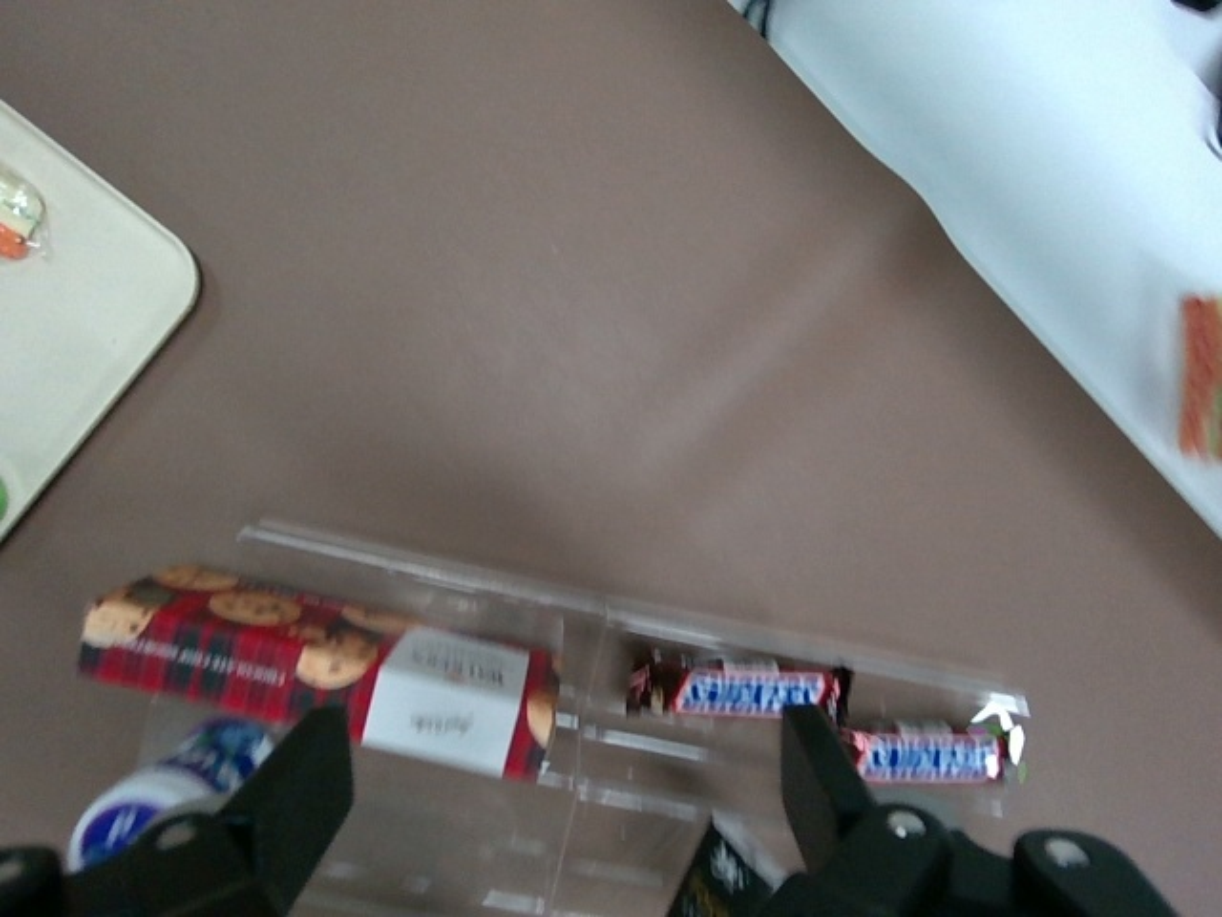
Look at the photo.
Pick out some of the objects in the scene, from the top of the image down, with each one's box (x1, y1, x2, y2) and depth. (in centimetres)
1. white tray: [769, 0, 1222, 535], 51.1 cm
2. white tray: [0, 101, 199, 539], 45.9 cm
3. clear plastic organizer tray: [141, 522, 1029, 917], 49.0 cm
4. red plaid cookie package: [78, 565, 559, 779], 37.1 cm
5. small wrapped chocolate bar: [626, 648, 852, 724], 44.5 cm
6. small wrapped chocolate bar: [842, 722, 1012, 785], 45.6 cm

